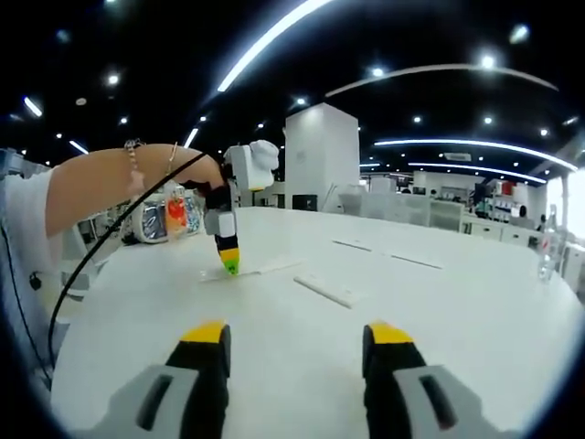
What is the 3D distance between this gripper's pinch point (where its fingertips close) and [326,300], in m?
0.106

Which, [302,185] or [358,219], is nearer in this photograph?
[358,219]

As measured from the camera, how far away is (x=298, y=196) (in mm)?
2978

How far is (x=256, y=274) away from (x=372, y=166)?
212.74 inches

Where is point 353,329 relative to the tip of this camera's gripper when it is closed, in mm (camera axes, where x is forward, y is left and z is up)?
(40, -46, -39)

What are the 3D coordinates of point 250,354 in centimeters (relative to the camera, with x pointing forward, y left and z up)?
(13.5, 3.6, -10.1)

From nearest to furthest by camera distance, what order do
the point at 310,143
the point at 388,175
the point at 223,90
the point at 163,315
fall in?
the point at 163,315
the point at 223,90
the point at 310,143
the point at 388,175

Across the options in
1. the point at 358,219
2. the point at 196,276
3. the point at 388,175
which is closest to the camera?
the point at 196,276

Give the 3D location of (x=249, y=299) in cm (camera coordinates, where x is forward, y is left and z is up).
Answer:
(22.5, 5.5, -8.2)

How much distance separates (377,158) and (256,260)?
5.435 meters

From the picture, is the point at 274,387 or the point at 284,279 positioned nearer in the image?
the point at 274,387

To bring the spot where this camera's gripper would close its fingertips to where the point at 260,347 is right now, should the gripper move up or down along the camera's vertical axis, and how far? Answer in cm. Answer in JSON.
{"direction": "down", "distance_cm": 4.4}

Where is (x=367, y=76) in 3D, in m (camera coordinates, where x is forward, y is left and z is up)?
(1.910, -1.043, 2.245)

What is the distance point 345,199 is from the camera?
2.579m

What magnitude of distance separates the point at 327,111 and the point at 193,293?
10.640 ft

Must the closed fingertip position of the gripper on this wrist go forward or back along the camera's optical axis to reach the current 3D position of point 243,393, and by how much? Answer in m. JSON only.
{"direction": "back", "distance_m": 0.033}

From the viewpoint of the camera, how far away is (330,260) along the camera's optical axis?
37.5cm

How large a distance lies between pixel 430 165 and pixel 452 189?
105.2 centimetres

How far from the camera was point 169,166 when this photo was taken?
18.8 centimetres

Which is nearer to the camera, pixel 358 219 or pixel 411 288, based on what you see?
pixel 411 288

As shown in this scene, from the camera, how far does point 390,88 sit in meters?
2.143

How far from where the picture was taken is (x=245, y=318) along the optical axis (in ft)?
0.611

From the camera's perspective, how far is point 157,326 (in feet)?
0.480

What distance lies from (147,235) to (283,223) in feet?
1.821

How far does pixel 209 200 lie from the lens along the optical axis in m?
0.255

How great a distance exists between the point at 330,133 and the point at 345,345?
3.142 metres

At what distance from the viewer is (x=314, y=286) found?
0.260 metres
